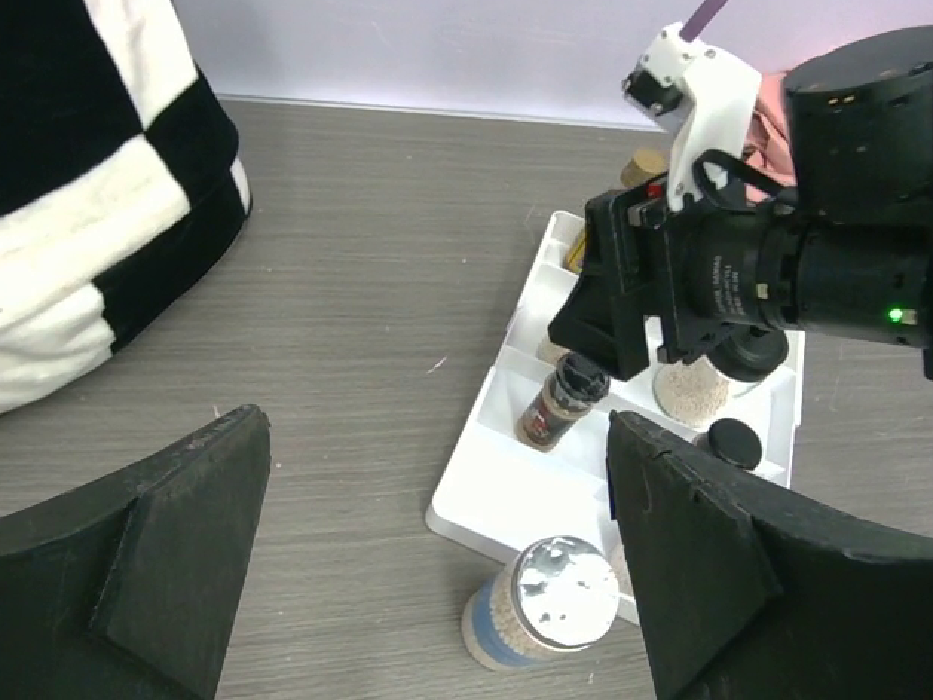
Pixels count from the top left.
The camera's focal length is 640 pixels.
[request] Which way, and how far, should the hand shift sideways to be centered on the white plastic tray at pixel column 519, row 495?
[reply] From here, 6.0 centimetres right.
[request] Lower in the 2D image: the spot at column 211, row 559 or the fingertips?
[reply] In the 2D image, the spot at column 211, row 559 appears lower than the fingertips.
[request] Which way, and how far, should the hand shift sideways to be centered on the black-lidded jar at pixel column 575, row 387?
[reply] From here, 9.2 centimetres right.
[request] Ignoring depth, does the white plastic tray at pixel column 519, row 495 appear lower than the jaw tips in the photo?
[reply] Yes.
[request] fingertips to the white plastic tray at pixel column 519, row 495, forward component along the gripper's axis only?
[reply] I'd say 15.7 centimetres.
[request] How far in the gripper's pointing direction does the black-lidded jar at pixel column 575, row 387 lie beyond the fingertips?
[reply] 18.5 centimetres.
